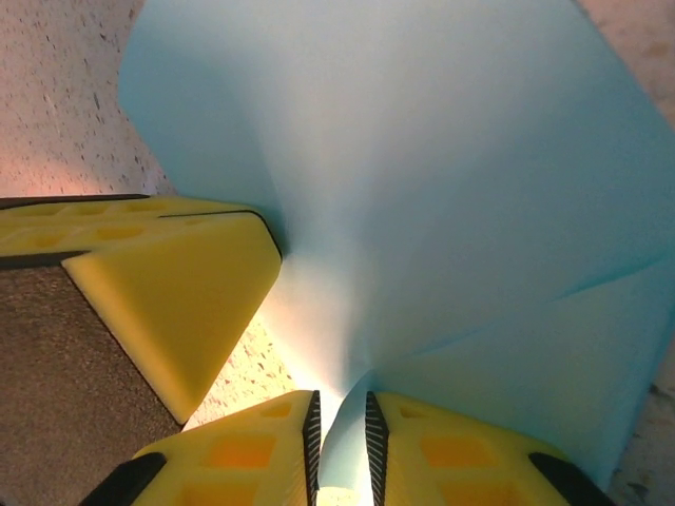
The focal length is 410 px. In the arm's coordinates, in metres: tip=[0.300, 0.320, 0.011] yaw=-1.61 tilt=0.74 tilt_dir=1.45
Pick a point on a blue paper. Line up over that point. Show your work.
Blue paper: at (456, 166)
Going straight down, the gripper lands at: (348, 407)
Error right in the picture ≈ 0.019 m
Error up in the picture ≈ 0.057 m
Picture right, in the arm's axes = (cos(yaw), sin(yaw)) = (cos(-1.61), sin(-1.61)) = (-0.039, -0.999)
Picture up, in the arm's axes = (-sin(yaw), cos(yaw)) = (0.999, -0.039)
Move = error right × picture right + error up × picture up = 0.019 × (-0.039, -0.999) + 0.057 × (0.999, -0.039) = (0.056, -0.021) m
Target = tip + move = (0.300, 0.320) + (0.056, -0.021) = (0.356, 0.299) m
Distance to move = √(0.056² + (-0.021)²) = 0.060 m
Lined up before the move (within 0.02 m)? 0.060 ≥ 0.02, so no
